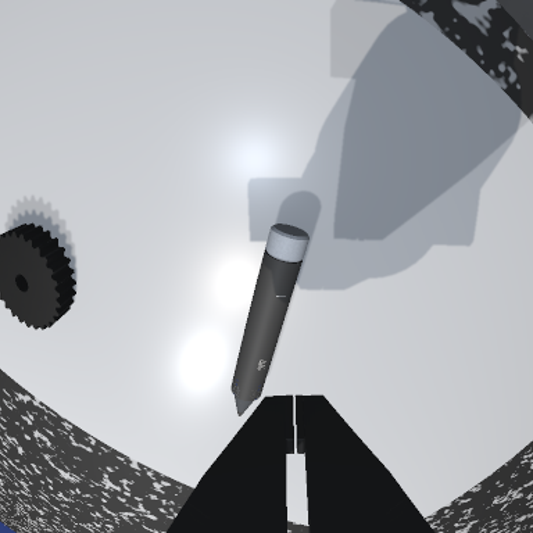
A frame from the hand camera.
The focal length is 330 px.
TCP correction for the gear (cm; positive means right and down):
-12.2, -3.1
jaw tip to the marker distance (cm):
3.9
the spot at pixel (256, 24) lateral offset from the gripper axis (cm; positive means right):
-1.3
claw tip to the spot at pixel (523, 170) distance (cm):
13.9
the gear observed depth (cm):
12.8
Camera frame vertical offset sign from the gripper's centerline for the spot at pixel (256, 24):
up
